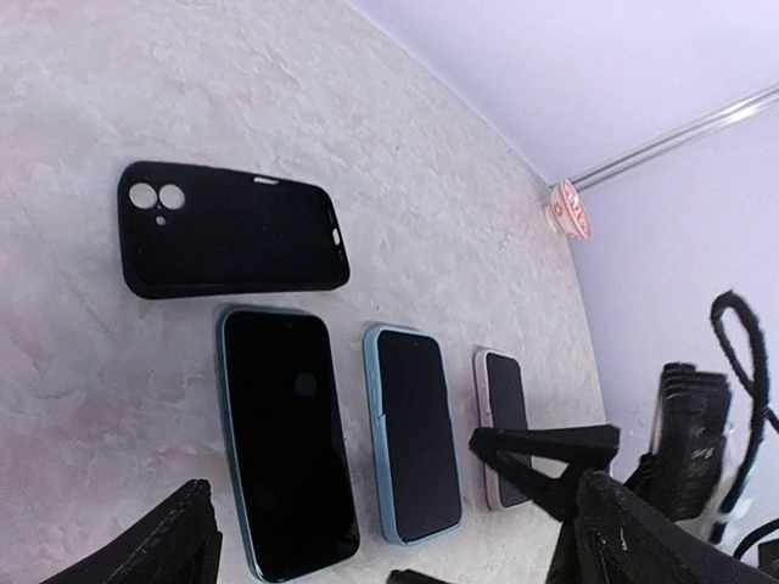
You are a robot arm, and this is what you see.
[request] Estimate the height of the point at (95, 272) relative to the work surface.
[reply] 0 in
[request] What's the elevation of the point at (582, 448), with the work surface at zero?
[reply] 5 in
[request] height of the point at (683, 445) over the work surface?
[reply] 7 in
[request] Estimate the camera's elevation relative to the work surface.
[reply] 8 in
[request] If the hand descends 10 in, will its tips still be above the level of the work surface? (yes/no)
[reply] no
